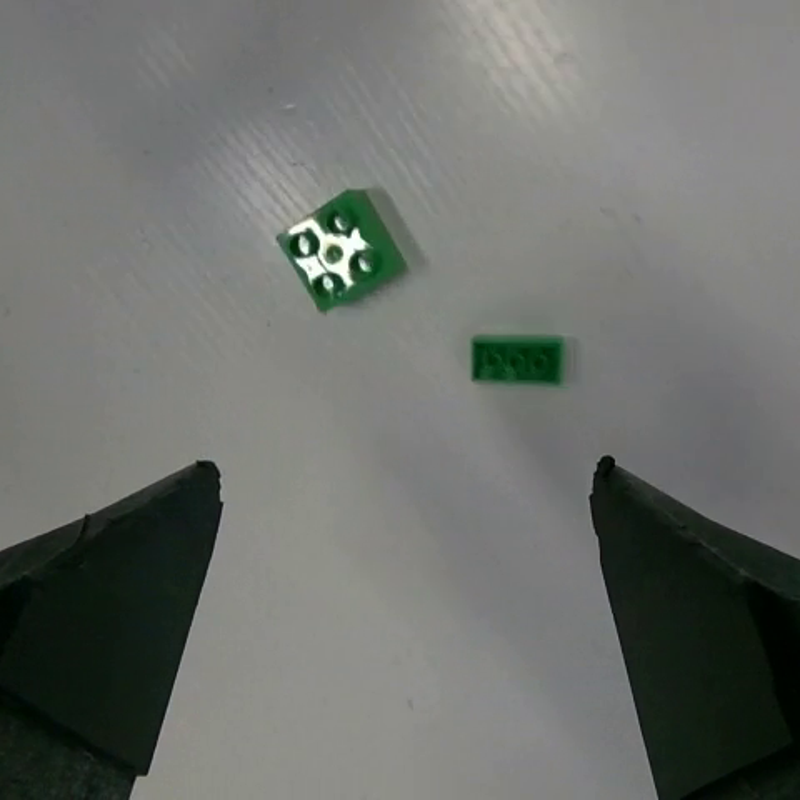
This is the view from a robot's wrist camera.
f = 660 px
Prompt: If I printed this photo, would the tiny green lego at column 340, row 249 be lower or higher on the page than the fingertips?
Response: higher

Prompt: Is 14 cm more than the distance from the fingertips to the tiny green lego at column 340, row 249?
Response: yep

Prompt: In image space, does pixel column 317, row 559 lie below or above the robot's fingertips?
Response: below

